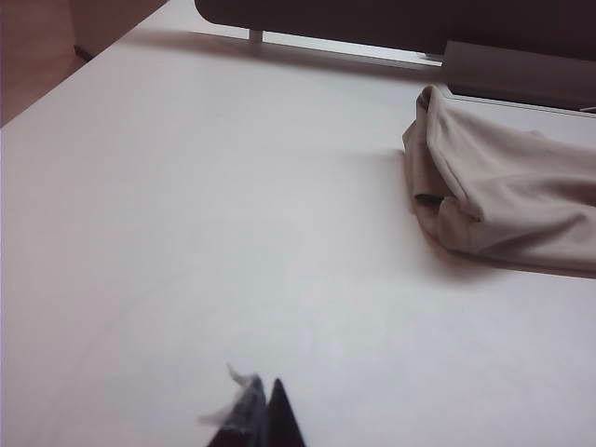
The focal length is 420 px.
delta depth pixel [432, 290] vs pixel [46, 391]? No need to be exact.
Just about 90mm.

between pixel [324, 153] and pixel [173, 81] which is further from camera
Probably pixel [173, 81].

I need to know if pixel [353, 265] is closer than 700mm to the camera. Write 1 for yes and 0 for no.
1

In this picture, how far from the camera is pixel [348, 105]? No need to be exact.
Around 565mm.

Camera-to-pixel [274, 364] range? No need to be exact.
It's roughly 245mm from the lens.

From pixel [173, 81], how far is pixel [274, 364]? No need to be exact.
My estimate is 445mm.

